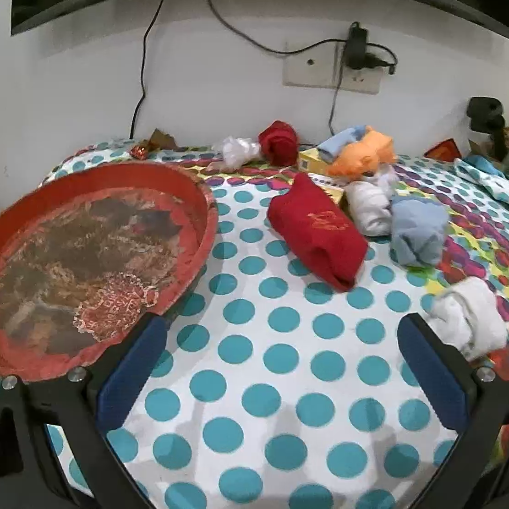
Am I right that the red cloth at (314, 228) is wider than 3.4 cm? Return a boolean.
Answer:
true
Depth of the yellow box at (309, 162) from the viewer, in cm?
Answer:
40.1 cm
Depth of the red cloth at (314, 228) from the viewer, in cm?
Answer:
22.1 cm
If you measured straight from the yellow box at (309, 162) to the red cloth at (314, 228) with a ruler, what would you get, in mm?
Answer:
205 mm
